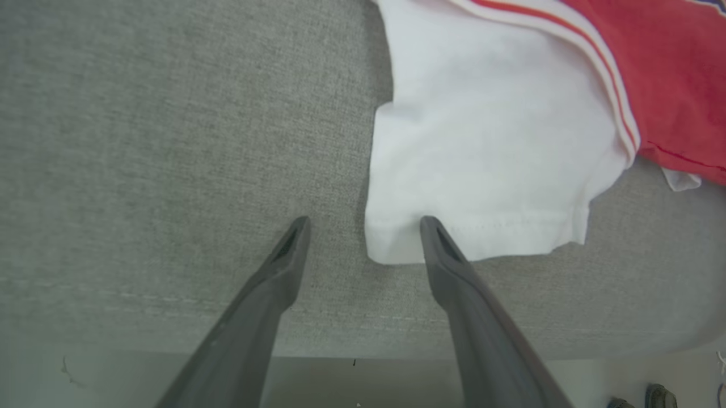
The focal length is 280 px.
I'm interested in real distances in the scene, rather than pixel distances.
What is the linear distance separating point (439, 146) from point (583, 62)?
7.5cm

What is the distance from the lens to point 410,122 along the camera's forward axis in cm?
10.6

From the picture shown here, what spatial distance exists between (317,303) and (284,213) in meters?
0.036

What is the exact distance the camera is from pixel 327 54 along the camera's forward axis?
0.314ft

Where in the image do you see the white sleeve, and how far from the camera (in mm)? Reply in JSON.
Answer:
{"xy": [488, 152], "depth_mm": 112}

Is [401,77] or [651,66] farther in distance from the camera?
[651,66]

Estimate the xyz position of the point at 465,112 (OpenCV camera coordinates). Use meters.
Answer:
(0.041, -0.041, 0.108)

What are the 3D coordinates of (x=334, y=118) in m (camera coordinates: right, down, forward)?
(-0.010, -0.034, 0.097)

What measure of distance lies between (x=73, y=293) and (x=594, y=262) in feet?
0.737

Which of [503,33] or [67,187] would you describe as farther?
[503,33]

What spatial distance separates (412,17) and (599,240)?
149 millimetres

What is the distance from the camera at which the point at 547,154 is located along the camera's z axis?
0.381 ft

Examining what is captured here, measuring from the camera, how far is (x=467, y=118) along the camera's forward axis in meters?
0.108

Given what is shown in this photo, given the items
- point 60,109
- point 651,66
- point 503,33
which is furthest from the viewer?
point 651,66

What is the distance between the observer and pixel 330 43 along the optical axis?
3.78 inches

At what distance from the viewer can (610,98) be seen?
117mm

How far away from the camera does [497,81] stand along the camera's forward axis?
10.9 centimetres

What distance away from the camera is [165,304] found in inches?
3.43
